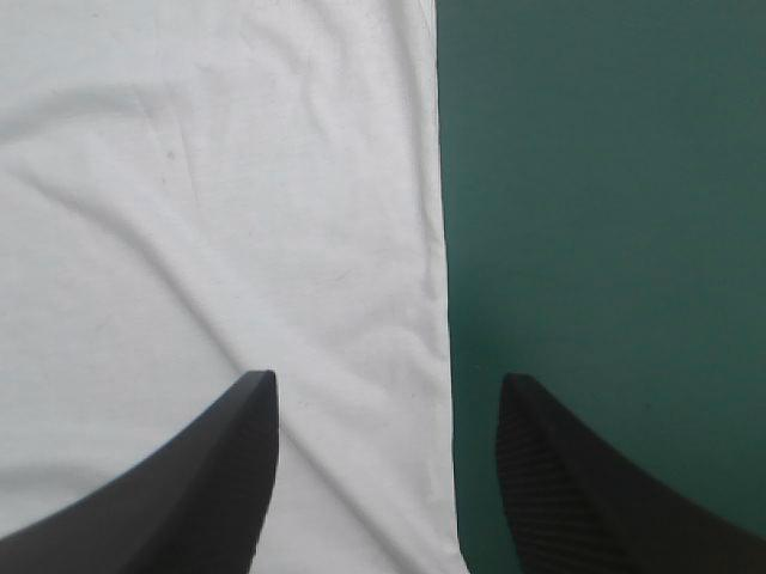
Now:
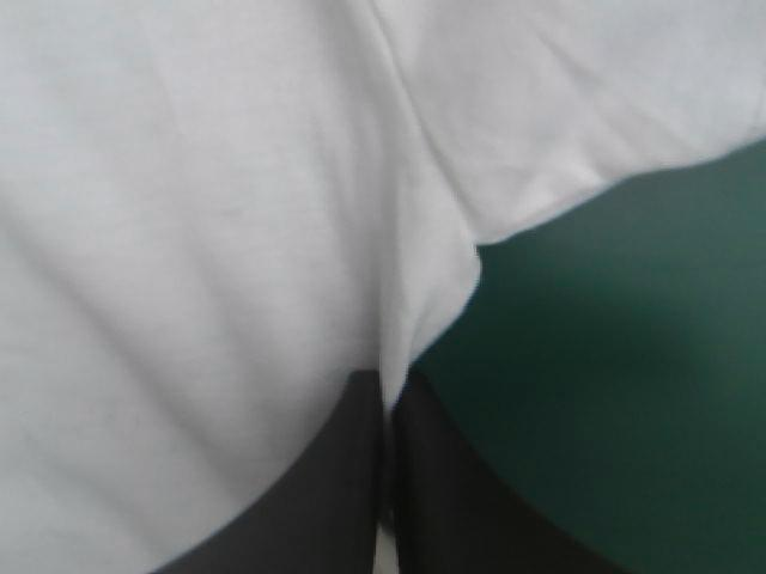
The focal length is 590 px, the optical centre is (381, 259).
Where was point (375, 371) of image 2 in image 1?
on the gripper
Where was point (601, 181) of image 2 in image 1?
out of view
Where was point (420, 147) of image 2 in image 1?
out of view
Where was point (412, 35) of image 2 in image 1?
out of view
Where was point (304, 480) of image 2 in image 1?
on the gripper
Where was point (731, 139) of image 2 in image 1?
out of view
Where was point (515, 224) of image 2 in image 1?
out of view
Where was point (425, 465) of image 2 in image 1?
on the gripper
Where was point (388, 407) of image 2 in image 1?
on the gripper
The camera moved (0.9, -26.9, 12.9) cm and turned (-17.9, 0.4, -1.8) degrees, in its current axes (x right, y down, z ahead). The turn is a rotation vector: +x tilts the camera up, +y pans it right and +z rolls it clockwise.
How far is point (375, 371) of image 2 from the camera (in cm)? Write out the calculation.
In image 1: it moves with the camera, so can't triangulate
Depth by eye: about 11.9 cm
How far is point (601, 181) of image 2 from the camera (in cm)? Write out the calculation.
In image 1: out of view, so can't triangulate
Depth by eye: about 10.7 cm
